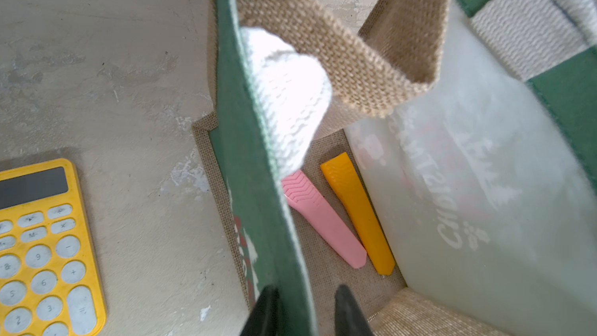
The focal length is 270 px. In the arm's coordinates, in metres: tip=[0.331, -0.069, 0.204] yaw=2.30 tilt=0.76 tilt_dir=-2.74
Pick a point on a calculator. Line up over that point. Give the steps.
Calculator: pixel (18, 249)
Spot straight below the gripper: (254, 244)
Offset right in the image ~ -0.181 m
Offset up in the image ~ 0.003 m
Image right, in the arm's axes = (cos(yaw), sin(yaw)) = (cos(2.30), sin(2.30)) = (-0.666, 0.746)
Image up, in the arm's axes = (-sin(yaw), cos(yaw)) = (-0.746, -0.666)
Move = offset right * image right + offset up * image up = -0.181 * (-0.666, 0.746) + 0.003 * (-0.746, -0.666) = (0.118, -0.137) m
Target = tip + move = (0.331, -0.069) + (0.118, -0.137) = (0.449, -0.206) m
Length of the move = sqrt(0.118**2 + (-0.137)**2) = 0.181 m
Lined up before moving (within 0.02 m)? 0.181 >= 0.02, so no
